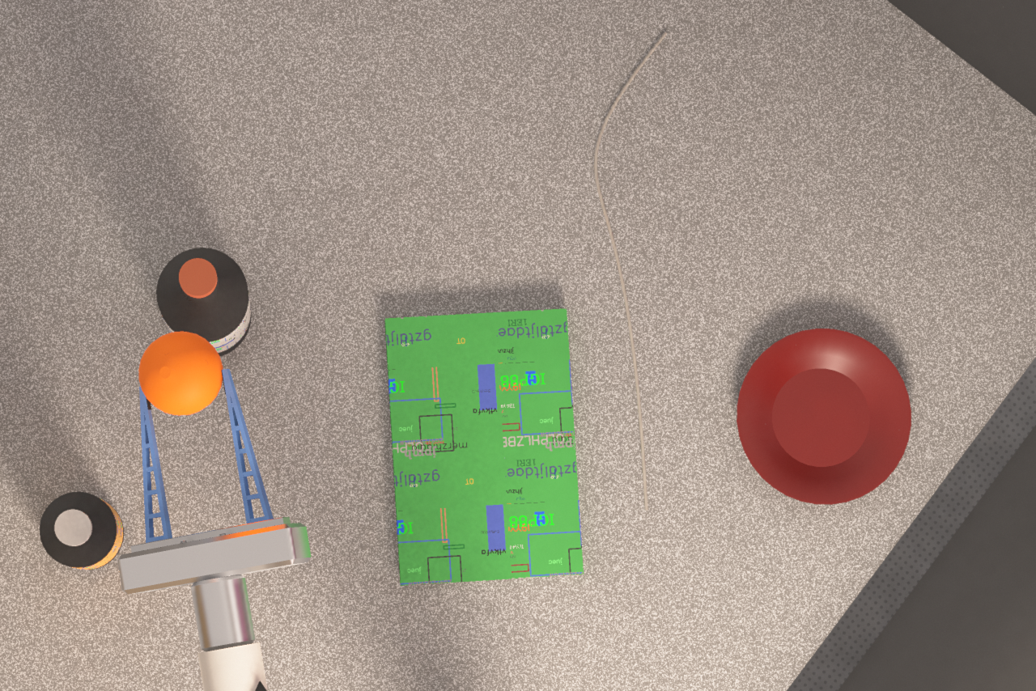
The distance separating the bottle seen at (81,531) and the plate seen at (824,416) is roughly 2.2 feet.
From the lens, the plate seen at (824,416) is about 8.7 feet away.
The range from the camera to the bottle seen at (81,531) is 7.9 feet.
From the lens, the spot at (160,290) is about 7.9 feet away.
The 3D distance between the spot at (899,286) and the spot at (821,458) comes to 0.6 feet.
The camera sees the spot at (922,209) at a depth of 8.8 feet.
